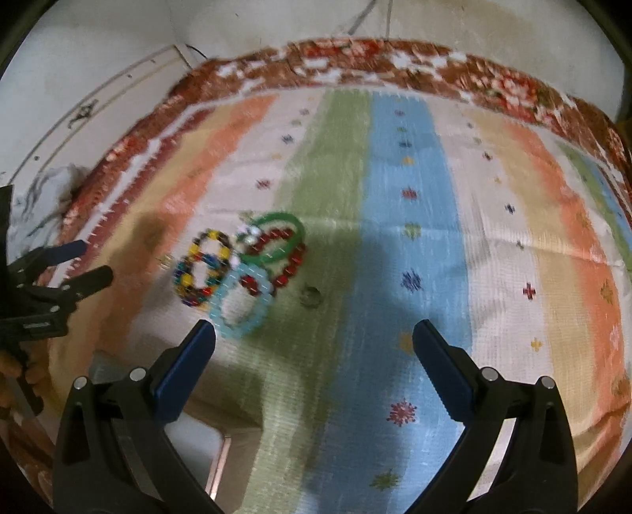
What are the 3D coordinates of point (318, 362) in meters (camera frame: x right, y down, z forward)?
(0.002, 0.086, 0.183)

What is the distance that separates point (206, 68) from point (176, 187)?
2.555ft

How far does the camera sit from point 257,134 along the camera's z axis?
395 millimetres

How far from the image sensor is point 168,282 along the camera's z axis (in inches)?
9.51

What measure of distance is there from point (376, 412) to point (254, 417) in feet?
0.318

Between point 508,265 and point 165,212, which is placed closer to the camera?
point 508,265

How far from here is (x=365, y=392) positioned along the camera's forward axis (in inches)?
6.45

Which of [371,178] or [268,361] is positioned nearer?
[268,361]

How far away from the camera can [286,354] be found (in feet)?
0.624

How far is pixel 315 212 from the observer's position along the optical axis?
0.898 feet

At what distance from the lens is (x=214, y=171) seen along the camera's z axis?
346mm

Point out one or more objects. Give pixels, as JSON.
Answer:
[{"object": "dark red bead bracelet", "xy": [286, 255]}]

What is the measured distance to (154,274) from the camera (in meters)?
0.249

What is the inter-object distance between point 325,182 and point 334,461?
0.980 ft

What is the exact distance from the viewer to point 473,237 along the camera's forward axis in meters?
0.226

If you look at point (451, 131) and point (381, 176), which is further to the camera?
point (451, 131)

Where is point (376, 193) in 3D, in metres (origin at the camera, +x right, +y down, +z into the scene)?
(0.073, -0.075, 0.279)

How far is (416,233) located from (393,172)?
103 millimetres
